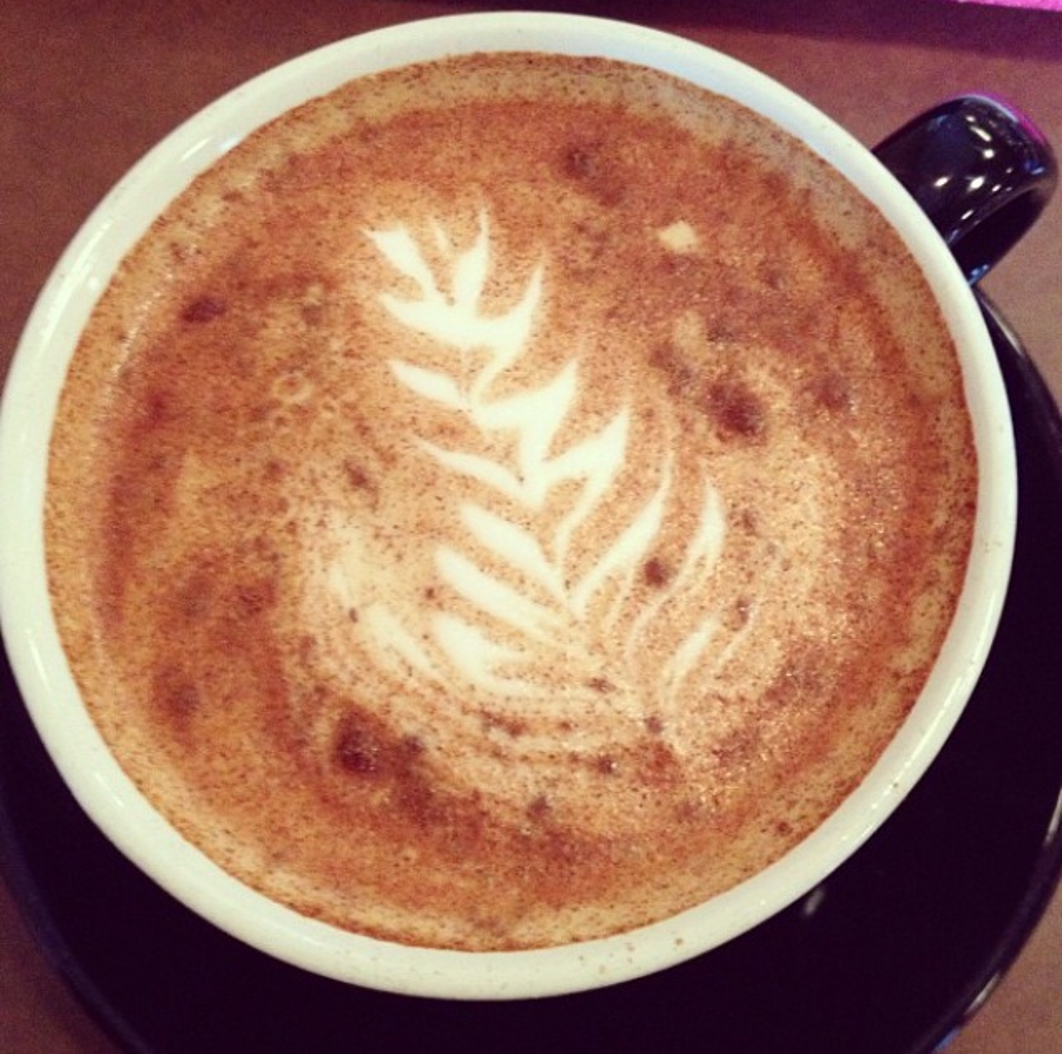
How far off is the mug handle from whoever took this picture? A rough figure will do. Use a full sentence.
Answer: In camera coordinates, the mug handle has a depth of 19 cm.
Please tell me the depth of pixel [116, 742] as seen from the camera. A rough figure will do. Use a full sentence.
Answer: From the lens, pixel [116, 742] is about 18 cm away.
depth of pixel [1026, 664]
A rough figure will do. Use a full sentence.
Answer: The distance from the camera to pixel [1026, 664] comes out to 20 cm.
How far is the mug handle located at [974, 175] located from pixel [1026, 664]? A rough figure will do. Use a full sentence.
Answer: The estimated distance from pixel [1026, 664] to the mug handle located at [974, 175] is 6 cm.
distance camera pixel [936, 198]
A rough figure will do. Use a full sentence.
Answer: The camera sees pixel [936, 198] at a depth of 19 cm.
